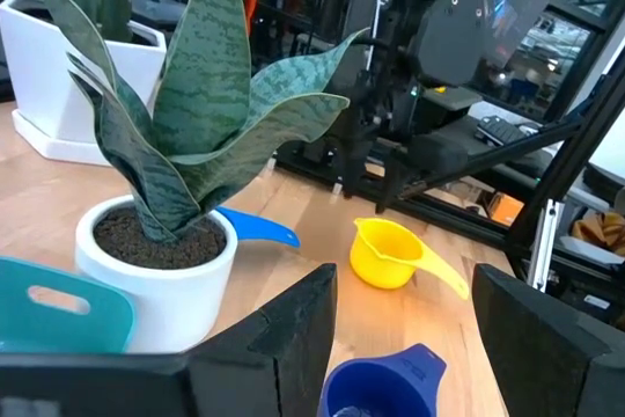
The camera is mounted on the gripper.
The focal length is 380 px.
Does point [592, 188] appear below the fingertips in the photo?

no

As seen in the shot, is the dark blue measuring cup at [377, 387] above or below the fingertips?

below

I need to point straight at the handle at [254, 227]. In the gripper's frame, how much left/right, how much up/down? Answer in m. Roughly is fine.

0.12m left; 0.09m down

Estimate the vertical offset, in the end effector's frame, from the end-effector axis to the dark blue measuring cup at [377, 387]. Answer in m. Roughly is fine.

0.15m down

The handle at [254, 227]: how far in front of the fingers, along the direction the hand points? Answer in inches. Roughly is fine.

10in

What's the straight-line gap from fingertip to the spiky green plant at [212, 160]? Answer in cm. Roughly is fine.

14cm

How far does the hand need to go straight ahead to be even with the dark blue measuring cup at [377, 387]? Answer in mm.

112mm

